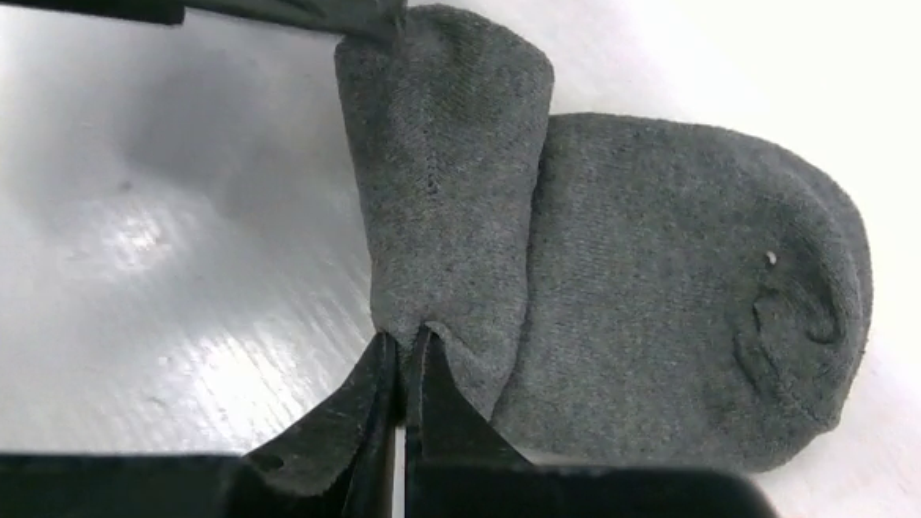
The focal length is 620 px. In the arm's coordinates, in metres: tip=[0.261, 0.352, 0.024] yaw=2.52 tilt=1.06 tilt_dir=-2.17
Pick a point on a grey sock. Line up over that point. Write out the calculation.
Grey sock: at (443, 111)
Going straight down, the gripper lands at: (413, 352)
Gap right in the image ≈ 0.010 m
Gap up in the image ≈ 0.055 m
Image right, in the arm's axes = (cos(yaw), sin(yaw)) = (cos(2.52), sin(2.52)) = (-0.813, 0.582)
Image up, in the arm's axes = (-sin(yaw), cos(yaw)) = (-0.582, -0.813)
Move = gap right × image right + gap up × image up = 0.010 × (-0.813, 0.582) + 0.055 × (-0.582, -0.813) = (-0.040, -0.039) m
New position = tip + move = (0.261, 0.352) + (-0.040, -0.039) = (0.221, 0.313) m
Distance to move = √((-0.040)² + (-0.039)²) = 0.056 m
Lined up before moving (within 0.02 m)? 0.056 ≥ 0.02, so no
